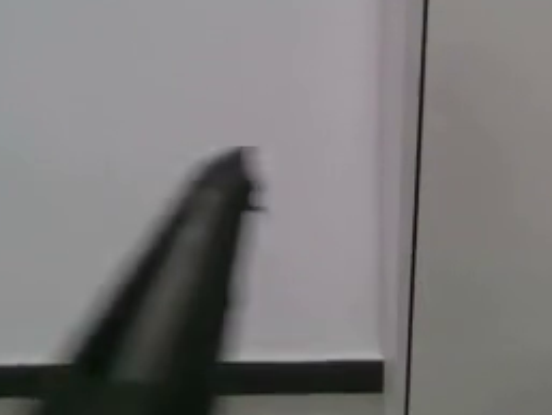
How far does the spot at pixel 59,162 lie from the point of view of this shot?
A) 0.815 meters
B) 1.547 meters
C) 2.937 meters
A) 0.815 meters
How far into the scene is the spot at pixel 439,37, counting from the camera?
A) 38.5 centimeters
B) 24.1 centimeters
A) 38.5 centimeters
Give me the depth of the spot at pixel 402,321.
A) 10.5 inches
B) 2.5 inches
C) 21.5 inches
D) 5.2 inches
C) 21.5 inches
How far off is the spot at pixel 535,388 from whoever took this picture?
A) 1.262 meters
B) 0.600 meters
B) 0.600 meters
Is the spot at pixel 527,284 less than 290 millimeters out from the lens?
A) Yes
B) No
B) No
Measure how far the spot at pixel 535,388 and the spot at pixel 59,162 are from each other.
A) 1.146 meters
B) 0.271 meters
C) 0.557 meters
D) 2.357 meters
C) 0.557 meters
